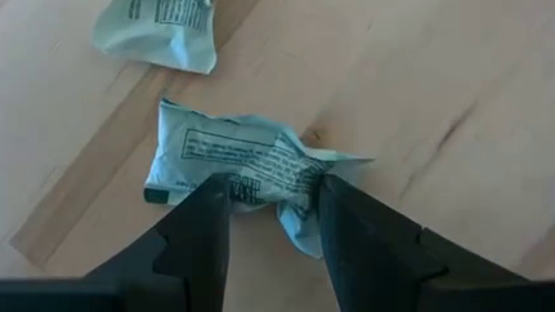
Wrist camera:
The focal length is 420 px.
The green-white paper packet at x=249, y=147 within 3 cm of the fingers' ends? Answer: yes
